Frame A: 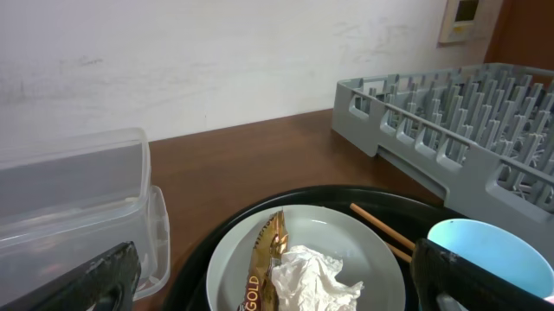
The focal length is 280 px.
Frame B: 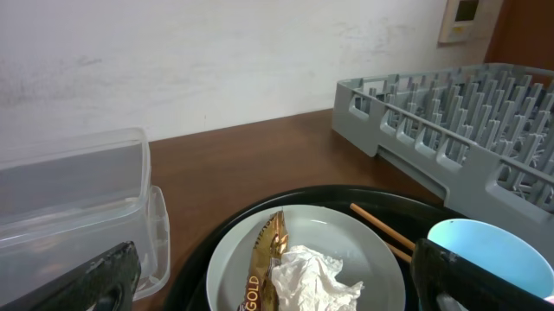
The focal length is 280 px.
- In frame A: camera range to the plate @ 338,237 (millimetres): 328
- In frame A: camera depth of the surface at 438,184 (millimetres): 388
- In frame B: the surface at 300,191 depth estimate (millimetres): 387
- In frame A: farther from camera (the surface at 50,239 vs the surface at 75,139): surface at 75,139
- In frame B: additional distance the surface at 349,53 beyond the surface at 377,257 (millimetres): 410
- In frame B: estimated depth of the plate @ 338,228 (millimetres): 335
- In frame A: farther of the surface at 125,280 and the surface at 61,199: surface at 61,199
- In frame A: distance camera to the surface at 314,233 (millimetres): 338
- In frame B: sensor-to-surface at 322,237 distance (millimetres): 332
